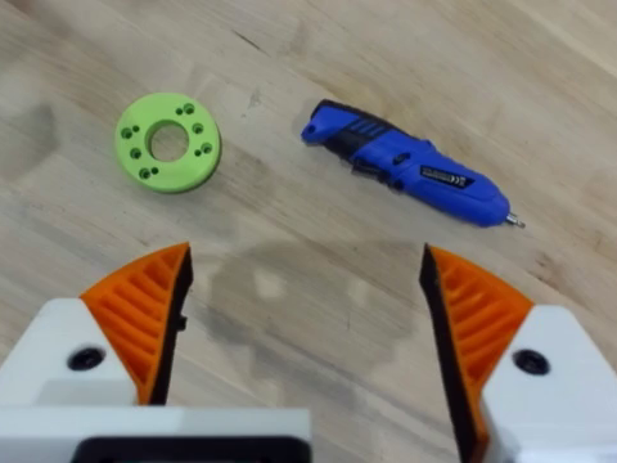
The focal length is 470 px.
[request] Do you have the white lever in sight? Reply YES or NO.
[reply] NO
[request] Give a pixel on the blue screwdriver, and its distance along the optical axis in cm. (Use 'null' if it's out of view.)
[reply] (413, 163), 41.2 cm
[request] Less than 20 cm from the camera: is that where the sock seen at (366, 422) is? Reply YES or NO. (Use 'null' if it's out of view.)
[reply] null
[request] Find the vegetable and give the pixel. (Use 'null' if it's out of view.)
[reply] null
